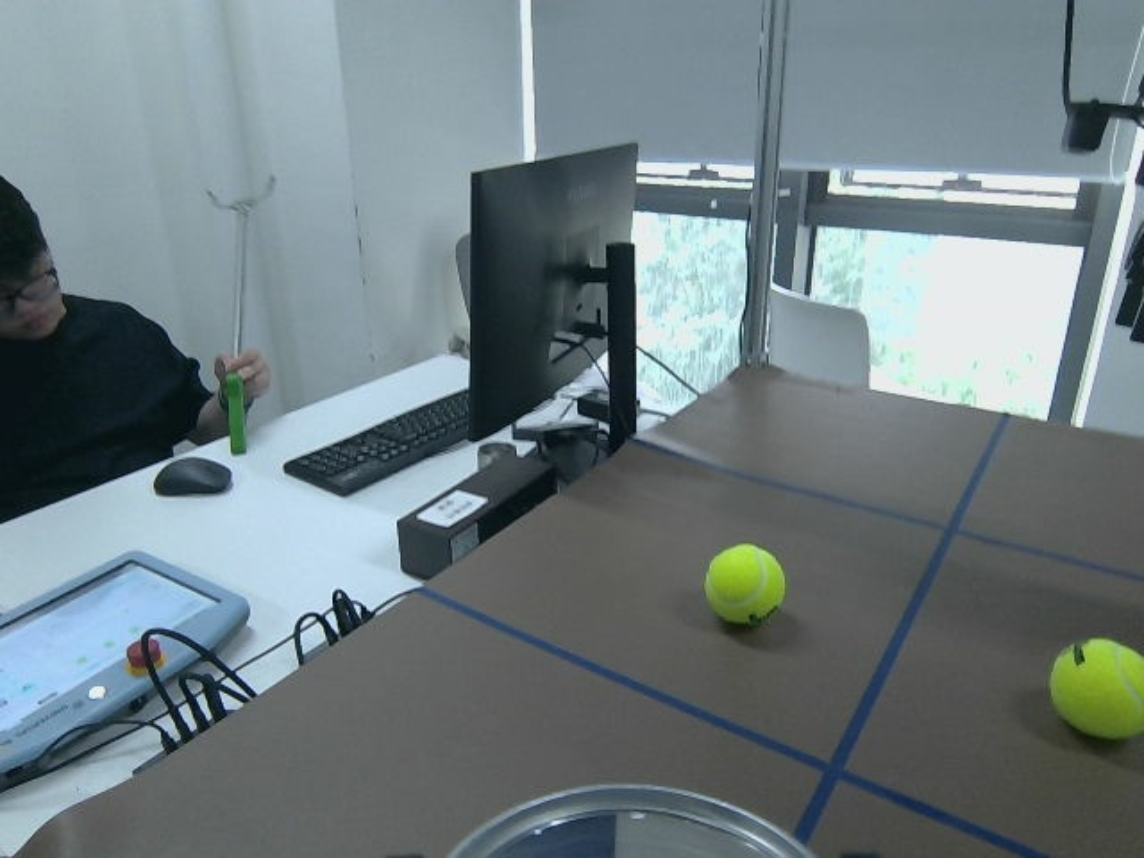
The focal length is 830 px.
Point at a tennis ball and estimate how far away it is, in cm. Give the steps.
Pixel: (1098, 674)
Opposite edges: (1096, 639), (1096, 735)
Span in pixels = 735 - 639 = 96 px
Real span ≈ 6.6 cm
Depth = focal length * real span / span in pixels = 830 * 6.6 / 96 = 57.1 cm
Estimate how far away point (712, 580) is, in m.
0.713
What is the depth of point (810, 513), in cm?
88.4
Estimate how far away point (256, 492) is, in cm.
115.2
